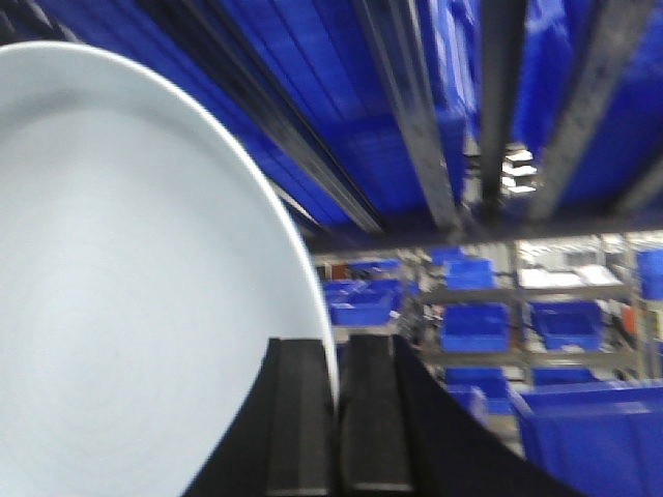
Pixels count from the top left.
Q: Estimate depth: the point at 191,465.
A: about 15.6 centimeters
Q: Need depth of the point at 638,440 from the camera.
A: about 69.4 centimeters
Q: Please tell me the depth of the point at 578,103 as seen from the camera.
A: about 60.1 centimeters
Q: Work out which of the point at 522,238 and the point at 75,112 is closer to the camera.
A: the point at 75,112
Q: Find the depth of the point at 2,448.
A: about 17.4 centimeters
Q: Find the real distance, not the image one, between the point at 191,465 and the point at 2,448.
A: about 7.2 centimeters
Q: What's the distance to the point at 101,237 from the camera position?
A: about 16.7 centimeters
